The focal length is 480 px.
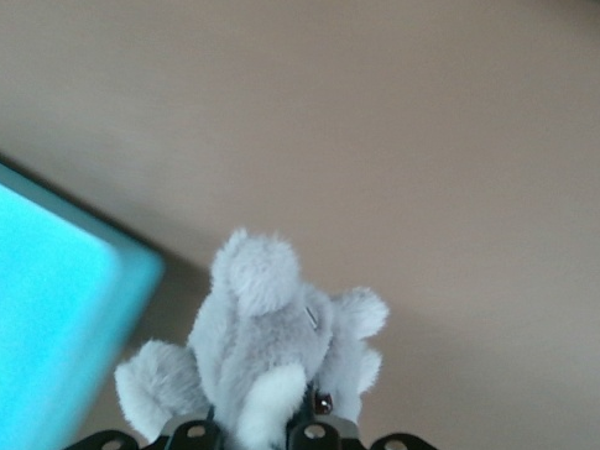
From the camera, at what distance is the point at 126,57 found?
348 millimetres

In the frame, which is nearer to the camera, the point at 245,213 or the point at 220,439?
the point at 220,439

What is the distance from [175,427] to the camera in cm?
12.6

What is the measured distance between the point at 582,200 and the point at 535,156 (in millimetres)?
44

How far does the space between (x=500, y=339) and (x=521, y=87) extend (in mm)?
176

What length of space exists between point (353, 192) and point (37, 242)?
0.229 metres

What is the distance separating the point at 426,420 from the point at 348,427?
8.99 inches

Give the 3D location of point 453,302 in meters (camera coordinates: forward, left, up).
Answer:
(0.330, -0.106, -0.053)

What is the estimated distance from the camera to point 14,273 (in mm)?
342

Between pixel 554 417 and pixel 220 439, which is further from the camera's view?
pixel 554 417

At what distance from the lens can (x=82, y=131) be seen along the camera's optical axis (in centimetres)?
34.6

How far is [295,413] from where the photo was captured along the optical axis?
0.414 ft

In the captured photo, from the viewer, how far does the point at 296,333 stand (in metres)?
0.141

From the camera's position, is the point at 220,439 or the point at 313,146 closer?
the point at 220,439

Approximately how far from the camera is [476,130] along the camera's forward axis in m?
0.336

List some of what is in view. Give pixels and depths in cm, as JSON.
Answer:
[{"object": "plush", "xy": [269, 331], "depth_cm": 13.9}, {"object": "cyan wall", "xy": [9, 301], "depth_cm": 34.1}]

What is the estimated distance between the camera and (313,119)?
1.118 ft

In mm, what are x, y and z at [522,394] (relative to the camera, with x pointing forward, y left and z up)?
(325, -152, -116)
